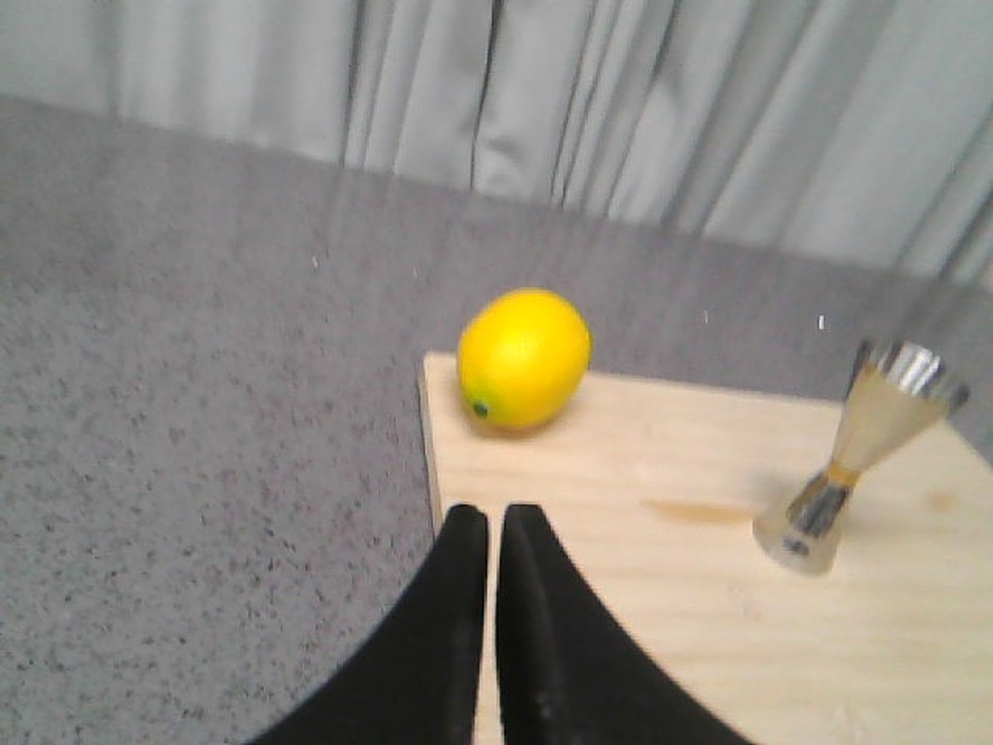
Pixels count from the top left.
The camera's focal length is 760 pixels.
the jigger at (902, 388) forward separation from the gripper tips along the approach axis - 0.193 m.
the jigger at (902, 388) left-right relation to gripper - Right.
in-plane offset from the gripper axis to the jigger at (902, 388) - 0.171 m to the right, then 0.059 m down.
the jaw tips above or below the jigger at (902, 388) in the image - Below.
